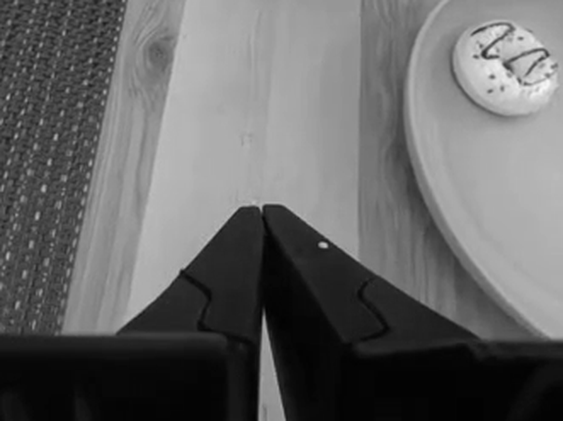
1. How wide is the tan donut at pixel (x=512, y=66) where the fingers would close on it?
5.1 centimeters
